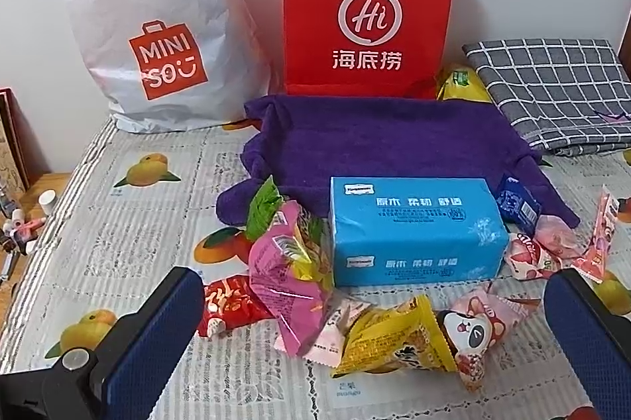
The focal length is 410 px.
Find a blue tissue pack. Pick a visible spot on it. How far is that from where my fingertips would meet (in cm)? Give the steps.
Where the fingertips would meet: at (374, 261), depth ≈ 13.1 cm
Blue tissue pack: at (395, 231), depth ≈ 33.3 cm
Ahead = object depth - fingertip depth = 33.3 - 13.1 = 20.2 cm
Right of the fingertips ≈ 1.7 cm
Down from the fingertips ≈ 2.8 cm
Straight-line distance = √(ahead² + right² + down²) = √(20.2² + 1.7² + 2.8²) = 20.5 cm
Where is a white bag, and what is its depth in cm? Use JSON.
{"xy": [163, 24], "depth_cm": 43.0}
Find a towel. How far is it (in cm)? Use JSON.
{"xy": [310, 138], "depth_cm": 53.6}
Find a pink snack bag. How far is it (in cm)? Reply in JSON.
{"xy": [288, 273], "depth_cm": 28.1}
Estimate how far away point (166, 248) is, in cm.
35.8
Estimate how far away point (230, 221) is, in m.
0.386
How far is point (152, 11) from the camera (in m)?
0.414
